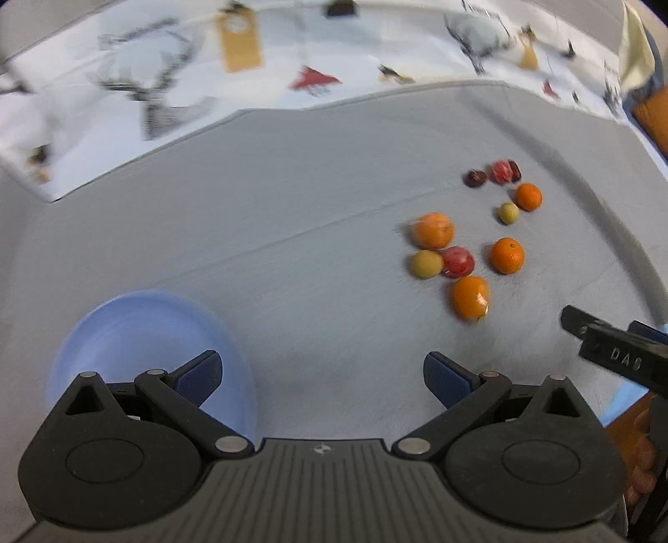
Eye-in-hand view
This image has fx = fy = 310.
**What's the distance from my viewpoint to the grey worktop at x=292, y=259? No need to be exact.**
Approx. 279mm.

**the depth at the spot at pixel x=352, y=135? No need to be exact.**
Approx. 360mm.

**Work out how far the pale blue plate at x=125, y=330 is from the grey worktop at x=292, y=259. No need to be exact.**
Approx. 166mm.

